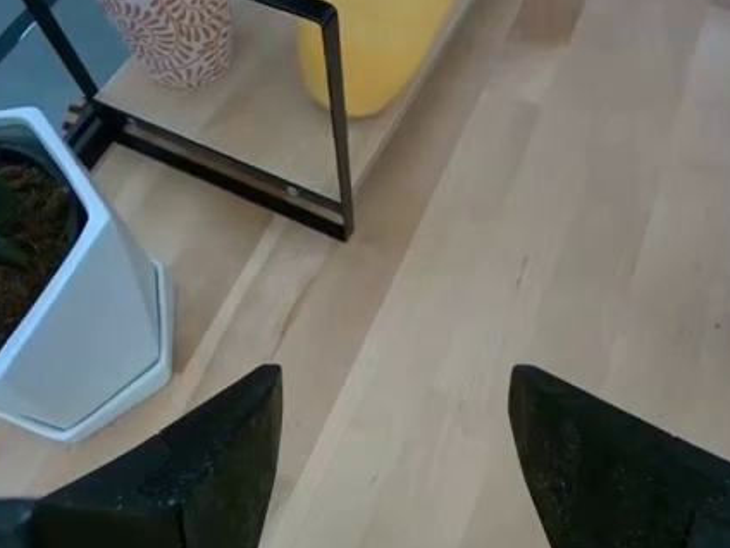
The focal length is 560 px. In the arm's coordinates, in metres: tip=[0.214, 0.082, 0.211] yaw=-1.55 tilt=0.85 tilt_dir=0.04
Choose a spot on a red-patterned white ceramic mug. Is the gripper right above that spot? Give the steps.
Red-patterned white ceramic mug: at (167, 9)
Going straight down, the gripper lands at: (374, 517)
Offset right in the picture ≈ -0.116 m
Offset up in the picture ≈ 0.262 m
Picture right, in the arm's axes = (cos(yaw), sin(yaw)) = (cos(-1.55), sin(-1.55)) = (0.021, -1.000)
Picture up, in the arm's axes = (-sin(yaw), cos(yaw)) = (1.000, 0.021)
Move = offset right × picture right + offset up × picture up = -0.116 × (0.021, -1.000) + 0.262 × (1.000, 0.021) = (0.260, 0.122) m
New position = tip + move = (0.214, 0.082) + (0.260, 0.122) = (0.474, 0.204) m
Distance to move = √(0.260² + 0.122²) = 0.287 m
Lined up (within 0.02 m)? 0.287 ≥ 0.02, so no
